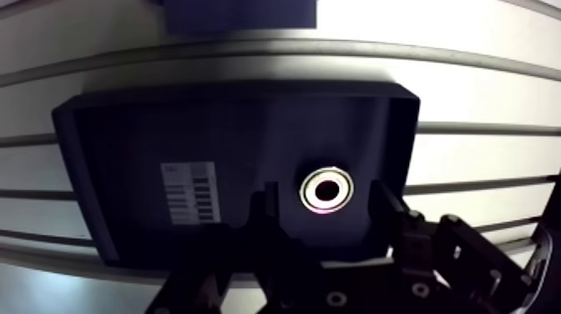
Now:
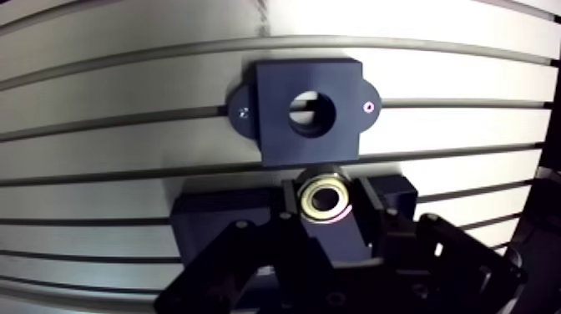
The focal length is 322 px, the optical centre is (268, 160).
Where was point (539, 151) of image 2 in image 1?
out of view
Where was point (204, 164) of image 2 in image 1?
[106, 52]
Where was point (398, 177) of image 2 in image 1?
[389, 82]
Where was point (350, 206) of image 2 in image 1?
moved
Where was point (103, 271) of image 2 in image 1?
[15, 211]
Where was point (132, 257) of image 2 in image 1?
[41, 192]
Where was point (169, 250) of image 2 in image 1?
hidden
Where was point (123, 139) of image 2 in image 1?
[23, 28]
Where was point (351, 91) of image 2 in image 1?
out of view
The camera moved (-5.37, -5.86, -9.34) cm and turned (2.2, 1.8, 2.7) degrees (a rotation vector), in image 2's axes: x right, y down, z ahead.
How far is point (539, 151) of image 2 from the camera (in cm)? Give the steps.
Same point in image 1: out of view, so can't triangulate
Estimated depth ≈ 28.3 cm
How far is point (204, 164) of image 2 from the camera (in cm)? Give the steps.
Same point in image 1: (106, 52)
Lens distortion: too large to triangulate
Estimated depth ≈ 26.2 cm
